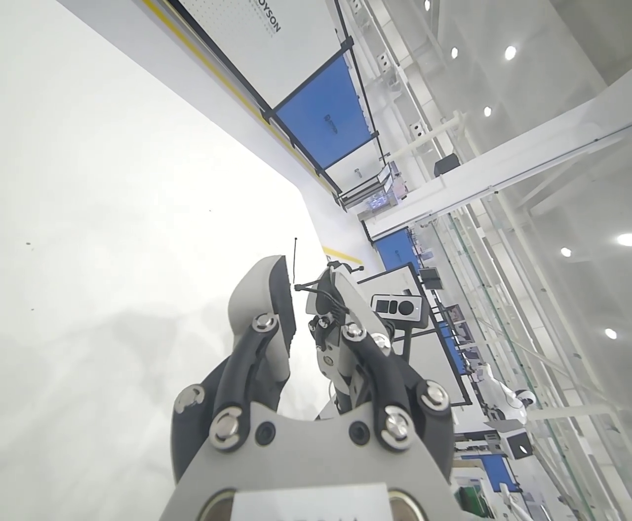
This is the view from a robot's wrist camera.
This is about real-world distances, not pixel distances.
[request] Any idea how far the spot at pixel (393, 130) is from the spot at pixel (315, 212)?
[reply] approx. 299 cm
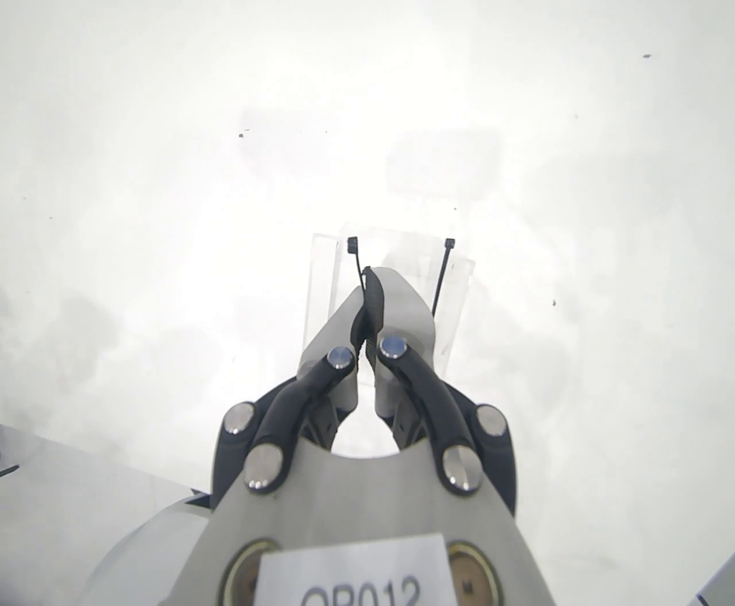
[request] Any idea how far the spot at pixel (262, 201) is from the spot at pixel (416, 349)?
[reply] approx. 16 cm
